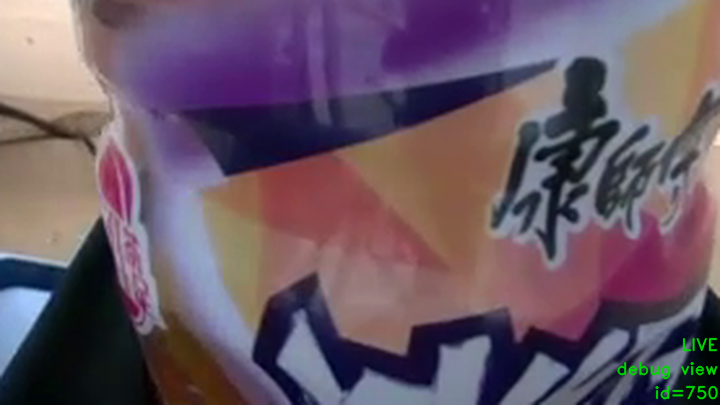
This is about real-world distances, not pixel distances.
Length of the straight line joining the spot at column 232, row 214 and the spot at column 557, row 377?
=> 0.032 metres
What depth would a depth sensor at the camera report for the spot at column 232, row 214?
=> 0.069 metres
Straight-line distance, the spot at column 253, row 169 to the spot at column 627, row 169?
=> 0.029 metres
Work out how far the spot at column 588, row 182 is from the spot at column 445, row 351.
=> 0.018 metres
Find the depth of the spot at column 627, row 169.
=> 0.069 metres
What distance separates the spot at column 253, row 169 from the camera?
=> 0.067 metres
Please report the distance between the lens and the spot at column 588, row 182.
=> 0.068 metres
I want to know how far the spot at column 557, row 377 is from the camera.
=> 0.076 metres
